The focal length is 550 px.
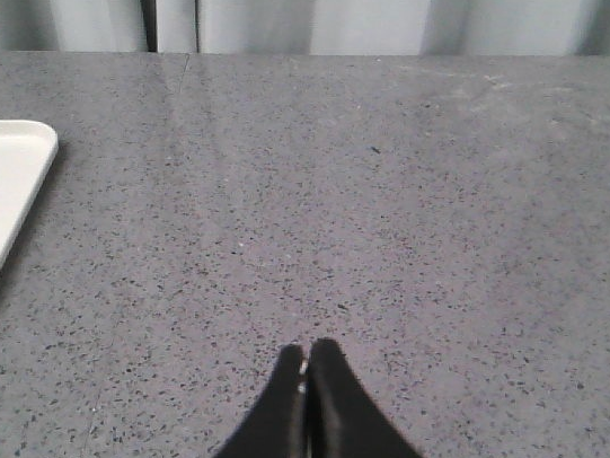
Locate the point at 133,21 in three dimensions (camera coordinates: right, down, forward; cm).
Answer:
(-17.2, -20.7, 56.2)

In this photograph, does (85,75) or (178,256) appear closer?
(178,256)

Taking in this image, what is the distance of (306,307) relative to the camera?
0.315m

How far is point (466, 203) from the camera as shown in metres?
0.395

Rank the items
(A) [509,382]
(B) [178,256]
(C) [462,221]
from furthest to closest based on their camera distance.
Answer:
(C) [462,221], (B) [178,256], (A) [509,382]

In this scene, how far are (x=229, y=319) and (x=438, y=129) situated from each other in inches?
10.52

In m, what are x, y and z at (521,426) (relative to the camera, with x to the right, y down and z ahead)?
(0.102, 0.093, 0.262)

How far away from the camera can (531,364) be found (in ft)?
0.950

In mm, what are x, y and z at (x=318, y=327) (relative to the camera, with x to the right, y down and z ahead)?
(7, 54, 303)

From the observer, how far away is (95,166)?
0.414 m

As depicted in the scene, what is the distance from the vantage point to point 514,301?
1.060ft

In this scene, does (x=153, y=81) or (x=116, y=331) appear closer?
(x=116, y=331)

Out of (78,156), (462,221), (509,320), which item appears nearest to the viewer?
(509,320)

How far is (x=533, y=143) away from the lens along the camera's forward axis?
46.2 cm

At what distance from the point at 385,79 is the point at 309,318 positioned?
31.8 centimetres

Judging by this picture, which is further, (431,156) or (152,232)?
(431,156)

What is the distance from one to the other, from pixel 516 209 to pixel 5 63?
48.5 cm

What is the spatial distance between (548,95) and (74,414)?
1.580 feet

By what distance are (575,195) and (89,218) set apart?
34.1 cm

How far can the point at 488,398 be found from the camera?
0.273m

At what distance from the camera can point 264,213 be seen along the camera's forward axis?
0.378 m

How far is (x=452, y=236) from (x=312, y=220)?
0.306ft

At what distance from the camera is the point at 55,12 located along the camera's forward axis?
569mm
